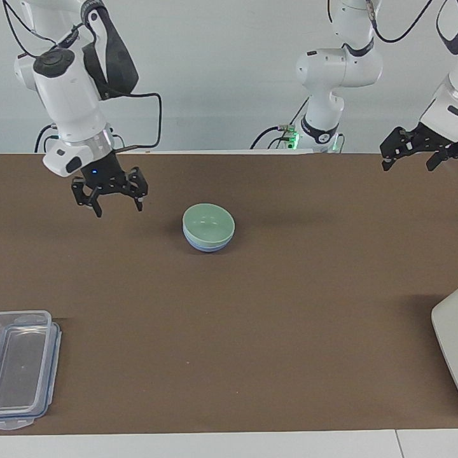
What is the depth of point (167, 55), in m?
1.631
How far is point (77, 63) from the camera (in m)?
0.620
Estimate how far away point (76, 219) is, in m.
1.089
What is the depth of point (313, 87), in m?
1.157
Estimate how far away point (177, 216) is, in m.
1.097
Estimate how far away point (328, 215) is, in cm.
111.0
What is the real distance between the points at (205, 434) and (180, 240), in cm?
46.9
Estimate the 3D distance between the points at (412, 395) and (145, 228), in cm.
74.4
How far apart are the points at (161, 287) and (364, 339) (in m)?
0.493
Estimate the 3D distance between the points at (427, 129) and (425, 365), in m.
0.533
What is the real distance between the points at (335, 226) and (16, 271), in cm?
85.8
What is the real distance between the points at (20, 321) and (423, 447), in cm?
90.0
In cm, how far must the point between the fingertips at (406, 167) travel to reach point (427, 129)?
13.2
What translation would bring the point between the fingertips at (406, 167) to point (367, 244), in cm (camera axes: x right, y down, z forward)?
4.1, 16.4, 27.6
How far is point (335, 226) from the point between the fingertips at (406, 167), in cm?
33.6
